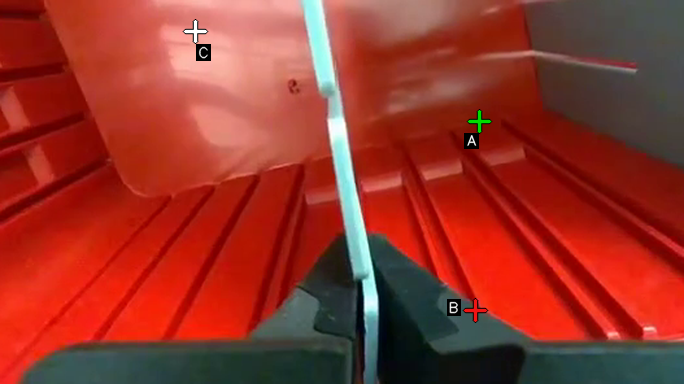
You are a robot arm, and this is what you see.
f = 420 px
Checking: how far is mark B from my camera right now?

2.7 in

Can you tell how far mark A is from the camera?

10.7 in

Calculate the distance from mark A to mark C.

7.4 in

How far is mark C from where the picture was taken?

10.1 in

